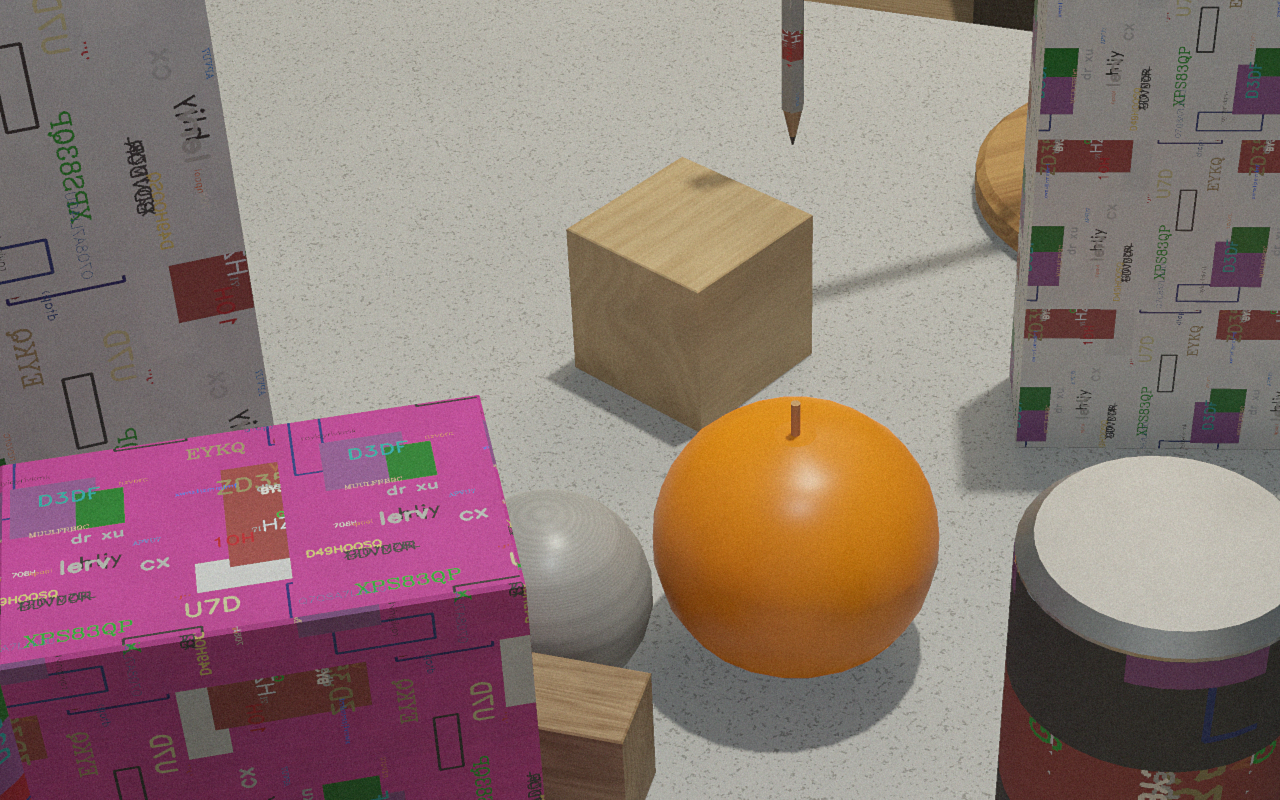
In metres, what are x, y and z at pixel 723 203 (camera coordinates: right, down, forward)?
(0.026, -0.061, 0.768)

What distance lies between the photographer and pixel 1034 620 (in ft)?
1.74

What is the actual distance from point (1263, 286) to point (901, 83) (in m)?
0.25

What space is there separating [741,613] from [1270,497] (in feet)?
0.50

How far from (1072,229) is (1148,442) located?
0.271ft

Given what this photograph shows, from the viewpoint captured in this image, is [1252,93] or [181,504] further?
[1252,93]

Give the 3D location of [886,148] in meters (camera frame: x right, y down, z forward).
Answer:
(0.089, -0.091, 0.892)

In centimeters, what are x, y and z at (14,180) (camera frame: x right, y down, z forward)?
(-15.9, -5.6, 62.3)

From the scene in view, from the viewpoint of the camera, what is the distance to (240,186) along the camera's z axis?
34.96 inches

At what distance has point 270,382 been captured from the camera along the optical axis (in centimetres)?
79.4

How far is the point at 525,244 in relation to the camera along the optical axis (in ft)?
2.79

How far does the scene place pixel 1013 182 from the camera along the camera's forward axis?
0.85 metres

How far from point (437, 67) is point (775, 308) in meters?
0.24

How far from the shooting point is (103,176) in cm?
63.0

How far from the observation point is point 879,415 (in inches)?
30.25

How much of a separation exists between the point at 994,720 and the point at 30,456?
27.2 centimetres

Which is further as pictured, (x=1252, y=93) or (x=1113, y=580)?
(x=1252, y=93)

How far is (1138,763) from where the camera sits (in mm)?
530

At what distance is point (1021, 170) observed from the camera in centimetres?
85.1

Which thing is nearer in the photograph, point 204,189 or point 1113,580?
point 1113,580

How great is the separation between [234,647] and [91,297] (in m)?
0.20
